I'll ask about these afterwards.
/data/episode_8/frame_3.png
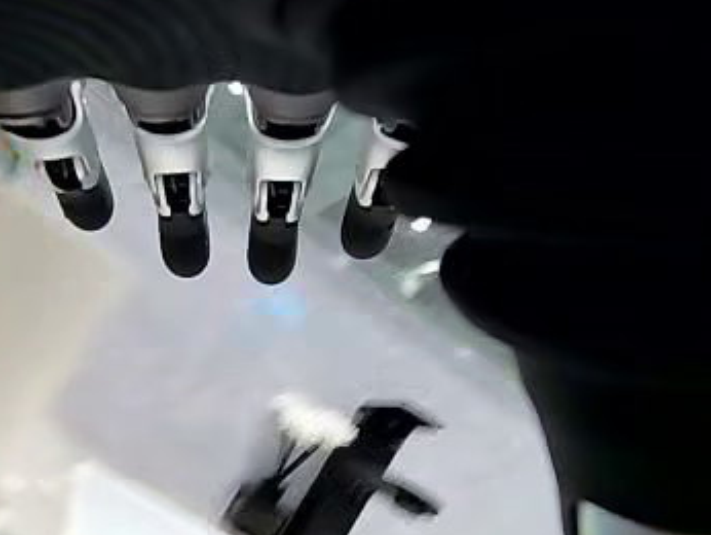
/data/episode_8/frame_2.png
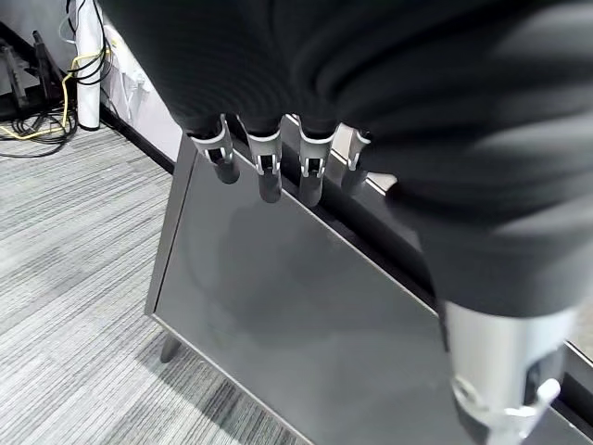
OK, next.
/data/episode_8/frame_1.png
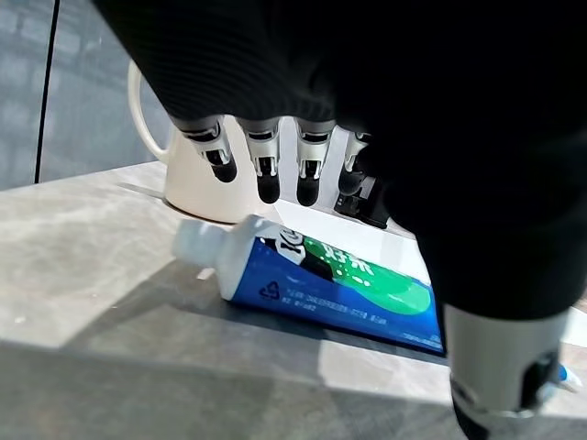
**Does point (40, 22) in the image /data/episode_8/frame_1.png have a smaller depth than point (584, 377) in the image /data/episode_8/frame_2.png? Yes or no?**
no

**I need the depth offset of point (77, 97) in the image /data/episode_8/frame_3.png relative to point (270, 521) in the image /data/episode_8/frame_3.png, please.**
around -40.0cm

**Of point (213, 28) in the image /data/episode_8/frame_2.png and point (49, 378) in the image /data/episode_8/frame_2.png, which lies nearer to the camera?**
point (213, 28) in the image /data/episode_8/frame_2.png

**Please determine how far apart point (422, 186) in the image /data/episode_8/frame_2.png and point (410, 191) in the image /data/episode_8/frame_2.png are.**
around 0.3cm

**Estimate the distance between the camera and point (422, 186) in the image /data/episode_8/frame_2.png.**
around 6.5cm

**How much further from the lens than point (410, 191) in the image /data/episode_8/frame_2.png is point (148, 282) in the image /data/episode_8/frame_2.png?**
around 62.8cm

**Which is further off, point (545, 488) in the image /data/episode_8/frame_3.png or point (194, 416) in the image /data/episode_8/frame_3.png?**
point (545, 488) in the image /data/episode_8/frame_3.png

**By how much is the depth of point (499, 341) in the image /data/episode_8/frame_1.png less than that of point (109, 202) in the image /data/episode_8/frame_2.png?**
71.1cm

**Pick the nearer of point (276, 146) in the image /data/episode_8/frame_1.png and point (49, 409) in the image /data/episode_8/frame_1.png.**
point (49, 409) in the image /data/episode_8/frame_1.png

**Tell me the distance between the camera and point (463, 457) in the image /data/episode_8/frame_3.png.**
around 63.5cm

